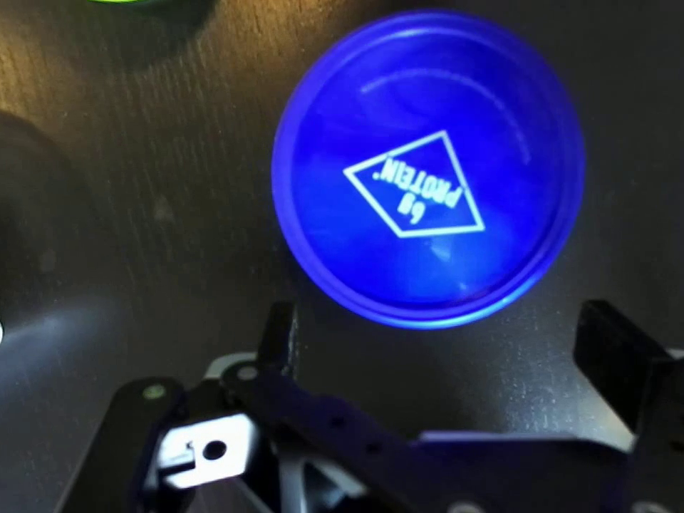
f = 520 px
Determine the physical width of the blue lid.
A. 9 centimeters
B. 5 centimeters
A. 9 centimeters

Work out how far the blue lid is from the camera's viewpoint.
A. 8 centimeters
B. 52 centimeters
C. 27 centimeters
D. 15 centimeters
D. 15 centimeters

